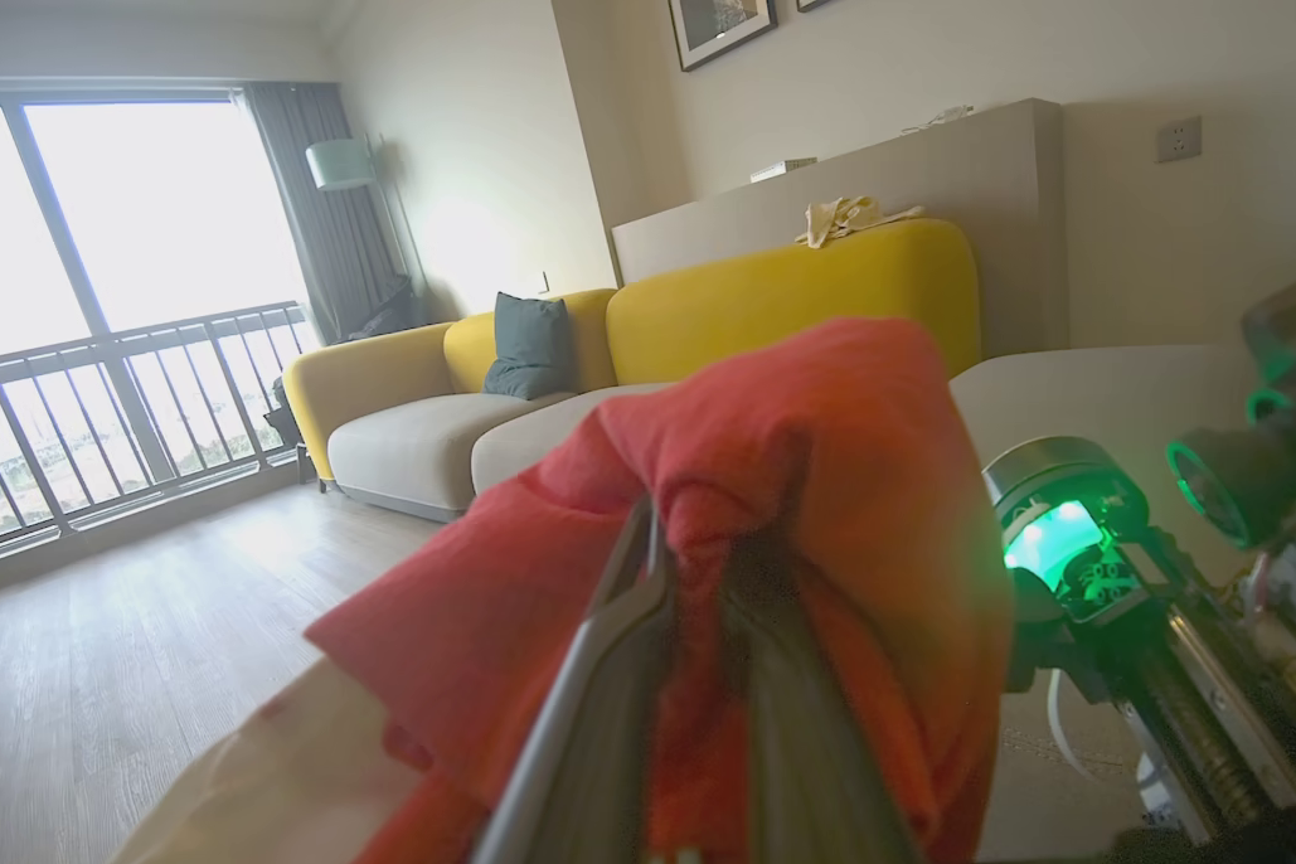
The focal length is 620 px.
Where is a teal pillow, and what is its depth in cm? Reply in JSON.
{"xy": [532, 373], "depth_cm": 191.9}
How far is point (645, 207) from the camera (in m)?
2.367
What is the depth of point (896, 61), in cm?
166.0
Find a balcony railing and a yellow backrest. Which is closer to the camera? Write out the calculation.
Balcony railing: pixel (67, 430), depth ≈ 244.8 cm
Yellow backrest: pixel (716, 310), depth ≈ 161.4 cm
Comparison: 161.4 < 244.8
Closer to the camera: yellow backrest
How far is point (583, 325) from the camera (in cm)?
192.0
